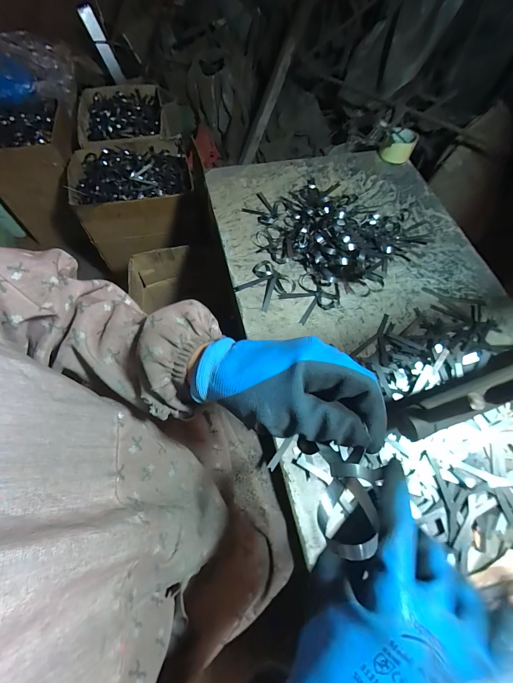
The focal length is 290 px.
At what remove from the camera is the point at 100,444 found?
0.225 m

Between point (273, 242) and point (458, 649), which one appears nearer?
point (458, 649)

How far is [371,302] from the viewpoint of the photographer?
55.8 cm

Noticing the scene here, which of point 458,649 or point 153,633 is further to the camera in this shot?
point 153,633

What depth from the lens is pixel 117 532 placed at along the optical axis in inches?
7.43

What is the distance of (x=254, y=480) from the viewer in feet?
1.409

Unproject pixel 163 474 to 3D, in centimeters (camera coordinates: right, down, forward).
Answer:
(-9.0, 12.9, 27.9)

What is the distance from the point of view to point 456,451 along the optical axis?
0.412 metres

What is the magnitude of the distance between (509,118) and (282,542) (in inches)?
65.57

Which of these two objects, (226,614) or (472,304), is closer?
(226,614)

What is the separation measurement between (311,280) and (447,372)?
284 millimetres

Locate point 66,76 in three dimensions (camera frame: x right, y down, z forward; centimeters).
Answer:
(-71.3, -99.6, 107.8)

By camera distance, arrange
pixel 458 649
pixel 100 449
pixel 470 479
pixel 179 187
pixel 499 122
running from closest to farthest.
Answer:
pixel 458 649
pixel 100 449
pixel 470 479
pixel 179 187
pixel 499 122

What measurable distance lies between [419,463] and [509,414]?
6.03 inches

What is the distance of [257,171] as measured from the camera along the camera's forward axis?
687 mm

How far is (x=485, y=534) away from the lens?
15.46 inches

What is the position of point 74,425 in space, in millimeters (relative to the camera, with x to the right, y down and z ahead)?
(-133, 62, 211)

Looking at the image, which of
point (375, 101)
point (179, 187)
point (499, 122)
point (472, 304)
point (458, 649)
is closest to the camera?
point (458, 649)

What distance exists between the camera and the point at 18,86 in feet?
3.375

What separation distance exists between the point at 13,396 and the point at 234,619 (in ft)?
1.221

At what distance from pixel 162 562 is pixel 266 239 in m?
0.545

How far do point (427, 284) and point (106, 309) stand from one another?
23.36 inches

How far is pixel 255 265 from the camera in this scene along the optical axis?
0.571m
